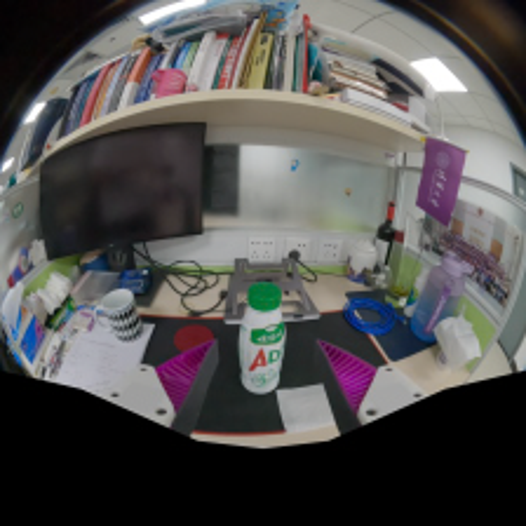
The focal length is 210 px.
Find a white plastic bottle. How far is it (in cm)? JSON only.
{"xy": [261, 334], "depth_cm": 22.8}
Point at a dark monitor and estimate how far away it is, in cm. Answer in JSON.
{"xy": [118, 189], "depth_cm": 41.0}
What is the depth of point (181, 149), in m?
0.447
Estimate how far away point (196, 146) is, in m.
0.460
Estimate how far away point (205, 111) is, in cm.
35.2
